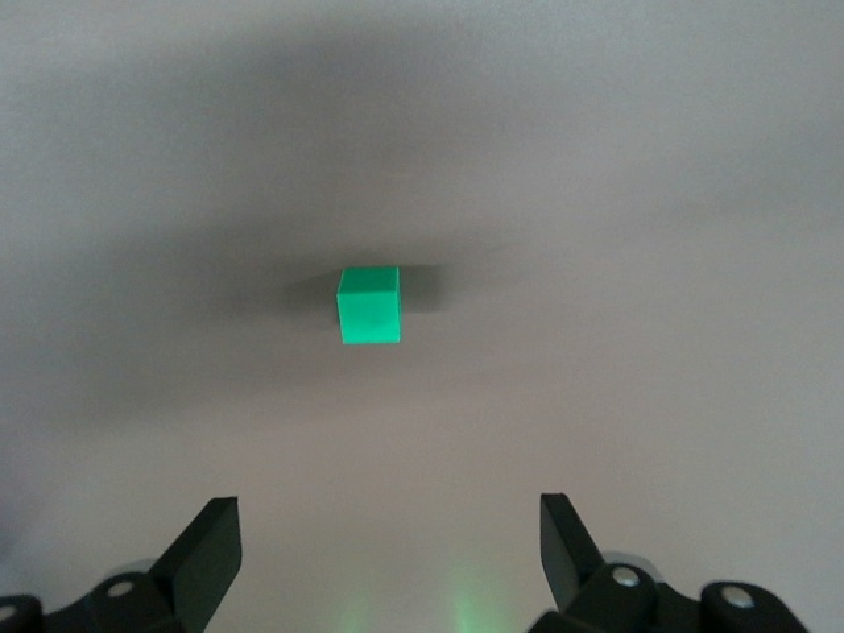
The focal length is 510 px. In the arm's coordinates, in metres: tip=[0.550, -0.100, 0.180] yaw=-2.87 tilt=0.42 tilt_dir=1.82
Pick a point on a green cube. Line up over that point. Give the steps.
Green cube: pixel (367, 293)
Spot straight below the gripper: (407, 261)
Offset right in the picture ≈ -0.023 m
Offset up in the picture ≈ -0.005 m
Picture right, in the arm's axes = (cos(yaw), sin(yaw)) = (cos(-2.87), sin(-2.87)) = (-0.963, -0.268)
Picture up, in the arm's axes = (-sin(yaw), cos(yaw)) = (0.268, -0.963)
Move = offset right × picture right + offset up × picture up = -0.023 × (-0.963, -0.268) + (-0.005) × (0.268, -0.963) = (0.021, 0.011) m
New position = tip + move = (0.550, -0.100) + (0.021, 0.011) = (0.571, -0.089) m
Distance to move = √(0.021² + 0.011²) = 0.024 m
Lined up already (within 0.02 m)? 0.024 ≥ 0.02, so no
